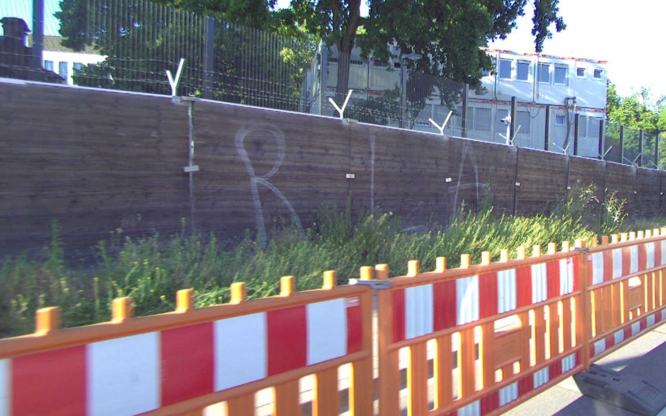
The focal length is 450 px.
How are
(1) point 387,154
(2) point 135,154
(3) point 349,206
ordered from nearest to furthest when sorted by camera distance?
(2) point 135,154, (3) point 349,206, (1) point 387,154

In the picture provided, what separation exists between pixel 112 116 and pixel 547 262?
717 centimetres

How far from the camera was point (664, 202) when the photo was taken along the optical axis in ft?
52.3

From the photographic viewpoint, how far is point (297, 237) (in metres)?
6.36

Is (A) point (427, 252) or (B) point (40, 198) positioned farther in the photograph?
(A) point (427, 252)

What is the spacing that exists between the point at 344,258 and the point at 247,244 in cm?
156

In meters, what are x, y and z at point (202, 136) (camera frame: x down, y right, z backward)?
(-0.87, -1.64, -5.84)

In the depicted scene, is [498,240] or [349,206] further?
[498,240]

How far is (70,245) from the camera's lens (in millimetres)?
5105

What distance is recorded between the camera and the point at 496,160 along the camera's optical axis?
9.65m

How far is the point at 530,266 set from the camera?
7528 mm

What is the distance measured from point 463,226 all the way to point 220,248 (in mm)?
3987

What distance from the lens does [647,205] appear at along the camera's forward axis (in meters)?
15.0

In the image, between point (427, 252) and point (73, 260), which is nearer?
point (73, 260)

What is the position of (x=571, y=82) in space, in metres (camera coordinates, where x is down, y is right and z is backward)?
(-7.02, 13.85, -25.13)

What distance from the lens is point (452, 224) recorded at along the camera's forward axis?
7584 millimetres

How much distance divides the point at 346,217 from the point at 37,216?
3.74 m

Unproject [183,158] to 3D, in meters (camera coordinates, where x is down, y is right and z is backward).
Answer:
(-0.60, -1.83, -5.76)

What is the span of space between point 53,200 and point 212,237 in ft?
5.78

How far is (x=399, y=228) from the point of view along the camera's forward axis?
7.50 metres

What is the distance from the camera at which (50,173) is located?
498 centimetres

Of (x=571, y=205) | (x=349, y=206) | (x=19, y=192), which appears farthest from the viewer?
(x=571, y=205)

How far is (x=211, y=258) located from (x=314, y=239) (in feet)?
4.47
